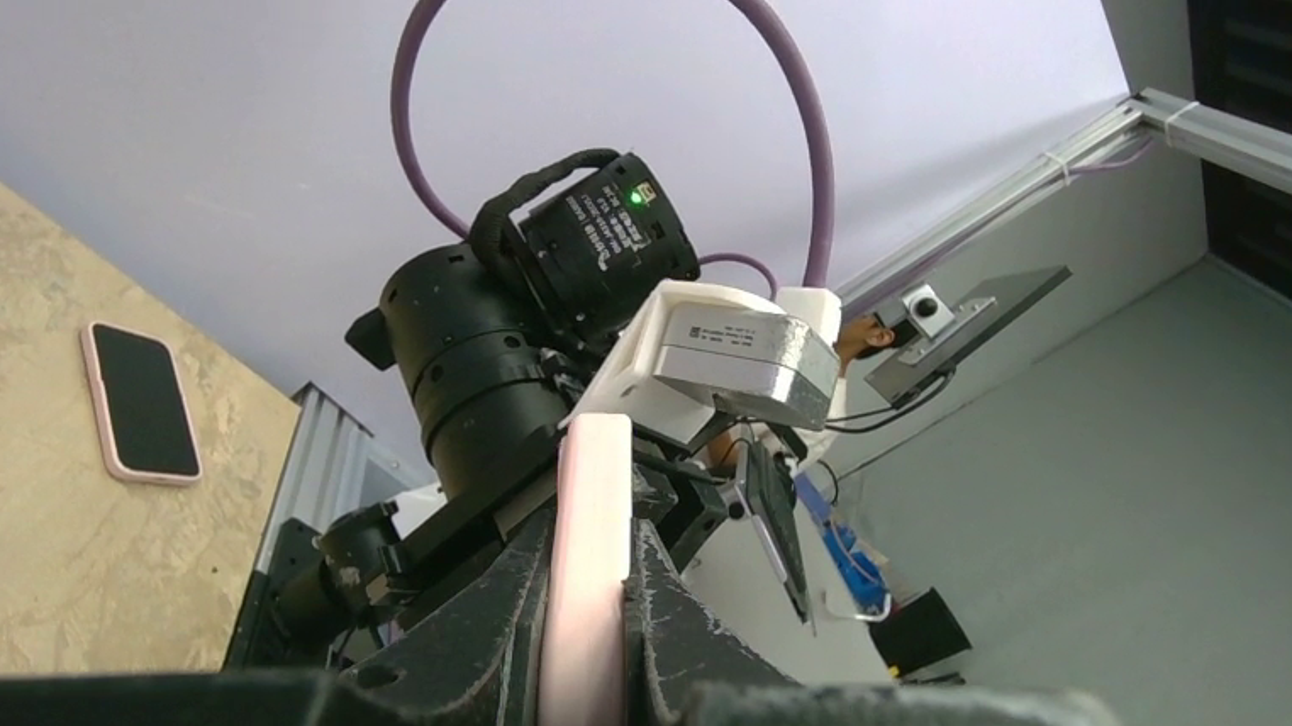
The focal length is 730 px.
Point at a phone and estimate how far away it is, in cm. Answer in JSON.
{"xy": [138, 401], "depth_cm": 60.5}
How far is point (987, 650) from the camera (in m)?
2.584
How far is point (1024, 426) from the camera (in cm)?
298.1
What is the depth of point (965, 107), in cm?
76.4
